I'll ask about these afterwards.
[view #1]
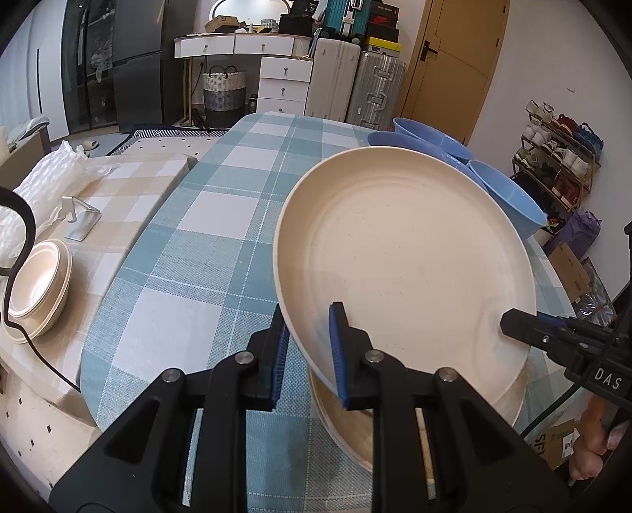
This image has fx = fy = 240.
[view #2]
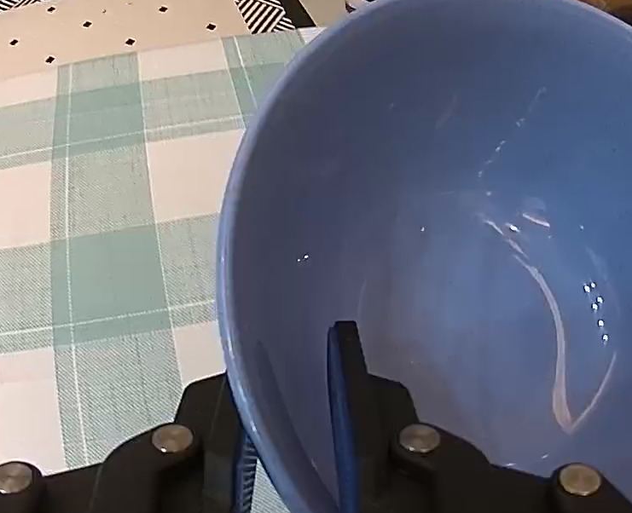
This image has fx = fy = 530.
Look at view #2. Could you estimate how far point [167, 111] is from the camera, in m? 0.474 m
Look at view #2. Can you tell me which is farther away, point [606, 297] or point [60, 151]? Point [60, 151]
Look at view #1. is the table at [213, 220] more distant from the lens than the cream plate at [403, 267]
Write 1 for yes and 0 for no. 1
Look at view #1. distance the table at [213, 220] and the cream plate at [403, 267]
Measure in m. 0.226 m
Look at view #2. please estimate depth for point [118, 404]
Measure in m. 0.338 m
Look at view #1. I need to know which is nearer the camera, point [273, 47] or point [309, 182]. Point [309, 182]
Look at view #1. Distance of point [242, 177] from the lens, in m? 0.362 m
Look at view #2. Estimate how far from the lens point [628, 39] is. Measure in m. 0.123 m
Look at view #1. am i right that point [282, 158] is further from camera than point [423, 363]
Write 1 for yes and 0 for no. 1
